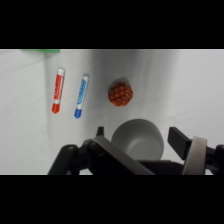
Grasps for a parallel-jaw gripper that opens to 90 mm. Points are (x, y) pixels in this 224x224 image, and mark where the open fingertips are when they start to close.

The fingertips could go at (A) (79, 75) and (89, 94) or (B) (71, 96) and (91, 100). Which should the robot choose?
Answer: B

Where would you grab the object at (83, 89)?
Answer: [[75, 95], [88, 99]]

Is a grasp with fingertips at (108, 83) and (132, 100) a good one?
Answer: Yes

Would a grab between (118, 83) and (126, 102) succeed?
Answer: No

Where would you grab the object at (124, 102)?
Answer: [[111, 106], [129, 80]]

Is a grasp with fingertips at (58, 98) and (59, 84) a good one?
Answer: No

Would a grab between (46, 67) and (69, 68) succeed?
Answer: No

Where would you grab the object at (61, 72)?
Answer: [[51, 90], [66, 93]]

